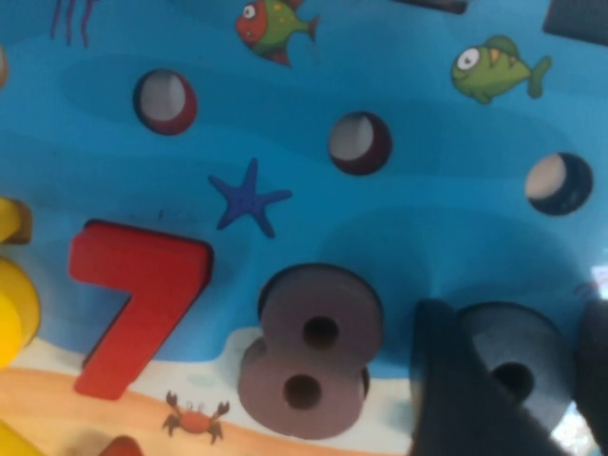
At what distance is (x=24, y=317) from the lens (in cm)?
12.5

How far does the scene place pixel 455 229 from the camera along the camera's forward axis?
0.117 metres

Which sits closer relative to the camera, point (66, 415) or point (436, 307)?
point (436, 307)

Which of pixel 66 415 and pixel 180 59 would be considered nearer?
pixel 180 59

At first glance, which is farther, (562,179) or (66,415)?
(66,415)

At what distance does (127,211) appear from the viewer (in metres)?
0.120

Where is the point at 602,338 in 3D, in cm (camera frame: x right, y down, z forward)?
(6.0, 2.1, 11.4)

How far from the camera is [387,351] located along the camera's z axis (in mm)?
127

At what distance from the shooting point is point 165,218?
12.0cm

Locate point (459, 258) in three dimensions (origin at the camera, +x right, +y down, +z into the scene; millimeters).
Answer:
(34, 5, 119)

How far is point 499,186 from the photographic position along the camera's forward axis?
11.3 cm

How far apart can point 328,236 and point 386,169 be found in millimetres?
18

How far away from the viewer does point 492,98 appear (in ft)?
0.353

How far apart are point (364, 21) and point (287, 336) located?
64 millimetres

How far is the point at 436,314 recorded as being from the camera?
0.111 meters

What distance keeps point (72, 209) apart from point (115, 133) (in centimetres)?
1.9

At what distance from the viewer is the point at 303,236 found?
119mm

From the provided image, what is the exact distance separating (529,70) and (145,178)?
7.6 centimetres

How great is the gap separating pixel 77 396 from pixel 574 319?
0.373ft

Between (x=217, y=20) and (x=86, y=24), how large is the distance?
0.080 ft

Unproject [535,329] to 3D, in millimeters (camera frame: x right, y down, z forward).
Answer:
(48, 19, 117)
